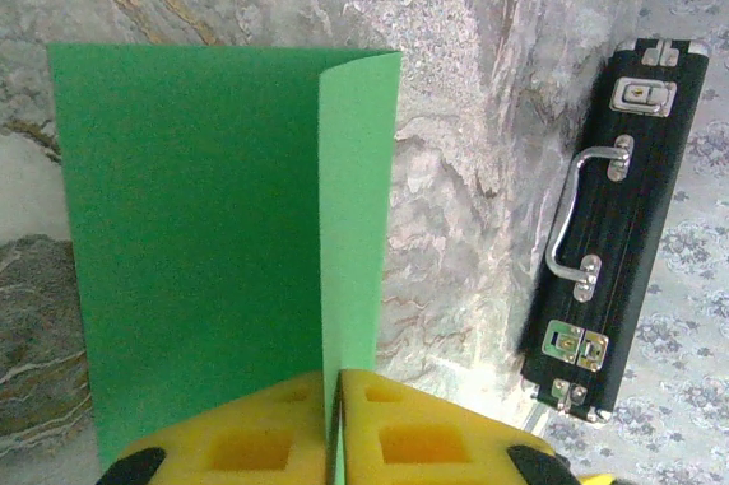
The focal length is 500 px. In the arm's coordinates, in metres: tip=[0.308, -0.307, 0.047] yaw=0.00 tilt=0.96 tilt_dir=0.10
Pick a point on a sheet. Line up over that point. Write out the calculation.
Sheet: pixel (208, 234)
Spot straight below the gripper: (215, 338)
Gap right in the image ≈ -0.013 m
Gap up in the image ≈ 0.033 m
Image right, in the arm's axes = (cos(yaw), sin(yaw)) = (cos(0.00), sin(0.00)) = (1.000, 0.000)
Image up, in the arm's axes = (-sin(yaw), cos(yaw)) = (0.000, 1.000)
Move = gap right × image right + gap up × image up = -0.013 × (1.000, 0.000) + 0.033 × (0.000, 1.000) = (-0.013, 0.033) m
Goal = tip + move = (0.308, -0.307) + (-0.013, 0.033) = (0.295, -0.274) m
Length of the move = √((-0.013)² + 0.033²) = 0.035 m
Lined up before the move (within 0.02 m)? 0.035 ≥ 0.02, so no
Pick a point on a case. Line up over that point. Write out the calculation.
Case: pixel (608, 234)
Spot straight below the gripper: (215, 338)
Gap right in the image ≈ 0.339 m
Gap up in the image ≈ -0.086 m (as if seen from straight overhead; perspective puts the point's pixel above the landing spot)
Image right, in the arm's axes = (cos(yaw), sin(yaw)) = (cos(0.00), sin(0.00)) = (1.000, 0.000)
Image up, in the arm's axes = (-sin(yaw), cos(yaw)) = (0.000, 1.000)
Move = gap right × image right + gap up × image up = 0.339 × (1.000, 0.000) + (-0.086) × (0.000, 1.000) = (0.339, -0.086) m
Goal = tip + move = (0.308, -0.307) + (0.339, -0.086) = (0.647, -0.393) m
Length of the move = √(0.339² + (-0.086)²) = 0.350 m
Lined up before the move (within 0.02 m)? 0.350 ≥ 0.02, so no
